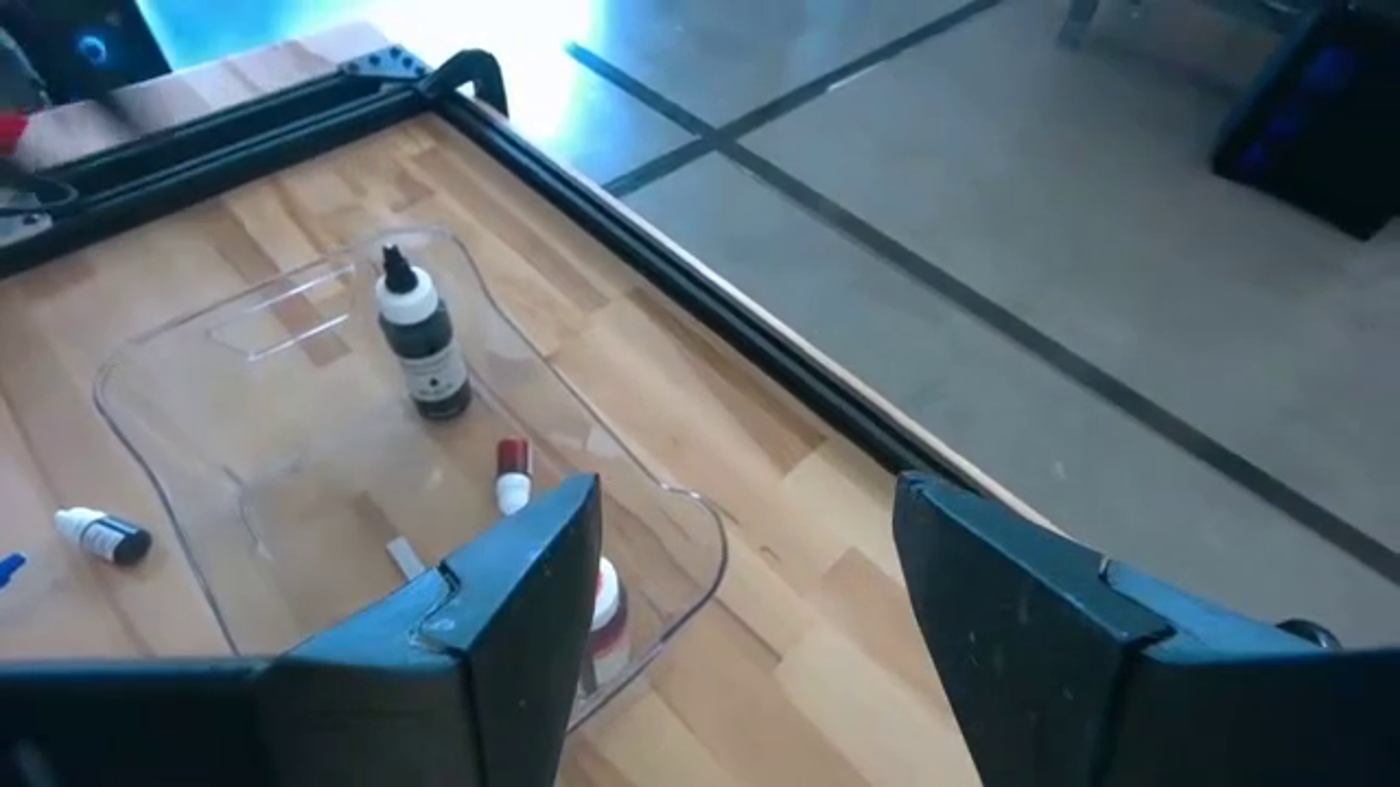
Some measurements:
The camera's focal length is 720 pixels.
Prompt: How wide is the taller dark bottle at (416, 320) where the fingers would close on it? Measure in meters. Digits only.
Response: 0.032

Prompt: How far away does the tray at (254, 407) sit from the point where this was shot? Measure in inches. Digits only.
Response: 16.4

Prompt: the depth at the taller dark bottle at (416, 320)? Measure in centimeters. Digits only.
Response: 36.0

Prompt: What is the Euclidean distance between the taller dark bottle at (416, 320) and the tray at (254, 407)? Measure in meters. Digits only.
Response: 0.140

